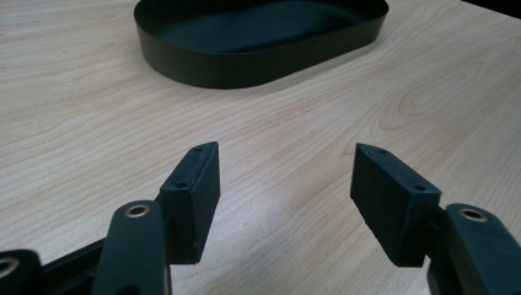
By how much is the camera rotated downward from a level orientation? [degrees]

47 degrees

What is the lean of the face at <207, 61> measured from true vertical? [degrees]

2 degrees

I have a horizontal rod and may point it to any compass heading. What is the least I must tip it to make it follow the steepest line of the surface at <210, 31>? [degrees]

2 degrees

